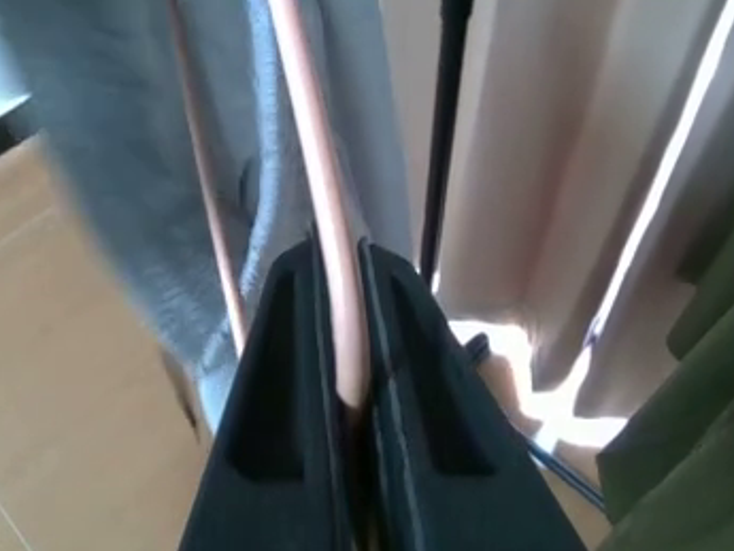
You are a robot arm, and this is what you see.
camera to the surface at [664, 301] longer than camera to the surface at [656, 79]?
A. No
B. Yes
B
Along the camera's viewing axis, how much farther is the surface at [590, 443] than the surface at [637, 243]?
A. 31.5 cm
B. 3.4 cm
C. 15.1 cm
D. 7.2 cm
A
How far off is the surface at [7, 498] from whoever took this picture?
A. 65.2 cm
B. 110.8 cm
B
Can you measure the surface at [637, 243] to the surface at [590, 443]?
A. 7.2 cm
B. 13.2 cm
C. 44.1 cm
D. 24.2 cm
C
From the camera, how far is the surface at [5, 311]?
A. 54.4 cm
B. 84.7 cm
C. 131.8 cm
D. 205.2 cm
C
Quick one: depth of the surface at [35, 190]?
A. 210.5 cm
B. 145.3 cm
B
